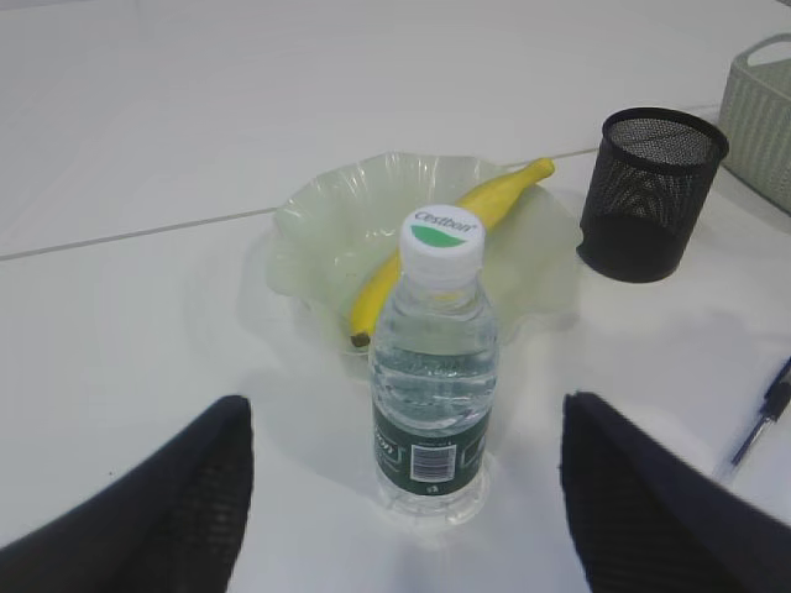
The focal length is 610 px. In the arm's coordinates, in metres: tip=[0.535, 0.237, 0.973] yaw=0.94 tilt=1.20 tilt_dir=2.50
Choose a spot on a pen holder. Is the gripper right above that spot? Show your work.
Pen holder: pixel (650, 193)
Going straight down, the gripper lands: below the image
Error right in the image ≈ 0.172 m
Error up in the image ≈ 0.277 m
Image right, in the arm's axes = (cos(yaw), sin(yaw)) = (cos(0.94), sin(0.94)) = (0.590, 0.808)
Image up, in the arm's axes = (-sin(yaw), cos(yaw)) = (-0.808, 0.590)
Move = error right × image right + error up × image up = 0.172 × (0.590, 0.808) + 0.277 × (-0.808, 0.590) = (-0.122, 0.302) m
New position = tip + move = (0.535, 0.237) + (-0.122, 0.302) = (0.413, 0.539) m
Length of the move = √((-0.122)² + 0.302²) = 0.326 m
Lined up (within 0.02 m)? 0.326 ≥ 0.02, so no
